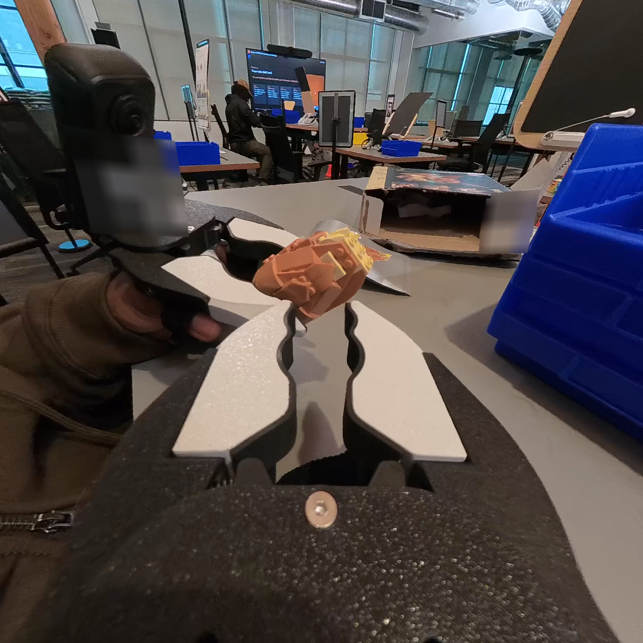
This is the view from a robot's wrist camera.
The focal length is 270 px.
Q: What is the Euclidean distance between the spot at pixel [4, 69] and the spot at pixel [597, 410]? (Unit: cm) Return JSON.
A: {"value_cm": 761.9}
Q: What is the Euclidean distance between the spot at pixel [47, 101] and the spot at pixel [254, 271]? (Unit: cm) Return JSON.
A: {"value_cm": 629.0}
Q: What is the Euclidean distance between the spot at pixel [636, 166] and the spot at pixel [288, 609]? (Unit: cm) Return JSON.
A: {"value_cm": 35.4}
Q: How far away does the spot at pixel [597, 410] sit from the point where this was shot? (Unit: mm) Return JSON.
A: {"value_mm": 206}
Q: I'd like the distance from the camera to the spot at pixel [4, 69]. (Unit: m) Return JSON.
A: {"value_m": 4.190}
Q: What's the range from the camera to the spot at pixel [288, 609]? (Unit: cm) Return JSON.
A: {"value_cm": 3.9}
